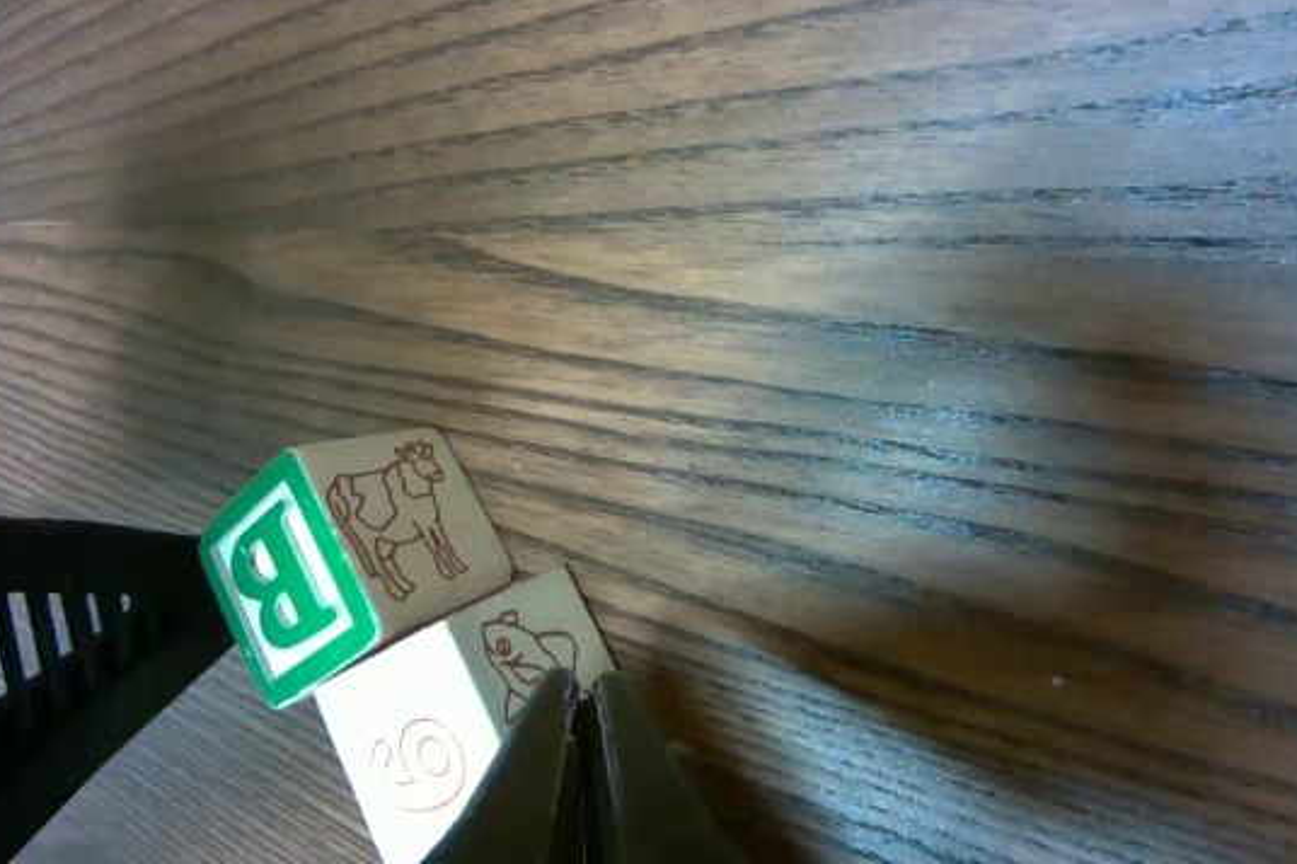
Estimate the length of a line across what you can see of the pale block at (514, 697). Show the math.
Physical span ≈ 3.9 cm
Edge pixels: (352, 779), (605, 653)
Span in the image = √((605 − 352)² + (779 − 653)²) = 283 px
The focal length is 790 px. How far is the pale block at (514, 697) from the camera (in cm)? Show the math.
Depth = focal length × physical span / span in the image = 790 × 3.9 / 283 = 10.9 cm
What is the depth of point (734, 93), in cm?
10.2
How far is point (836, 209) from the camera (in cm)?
9.7
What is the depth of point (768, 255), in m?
0.102
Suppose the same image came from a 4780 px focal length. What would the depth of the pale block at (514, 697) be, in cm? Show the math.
Depth = focal length × physical span / span in the image = 4780 × 3.9 / 283 = 65.9 cm
